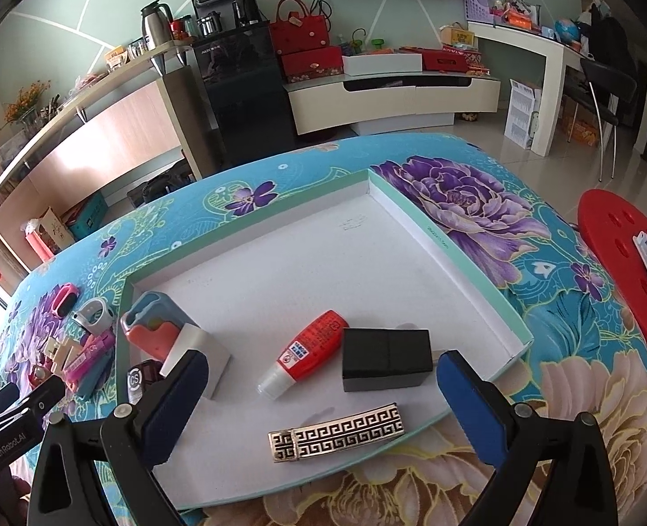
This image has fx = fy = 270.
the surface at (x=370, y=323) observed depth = 19.4 cm
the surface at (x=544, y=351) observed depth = 14.5 cm
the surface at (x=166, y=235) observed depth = 30.7 cm
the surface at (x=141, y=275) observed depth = 24.2 cm
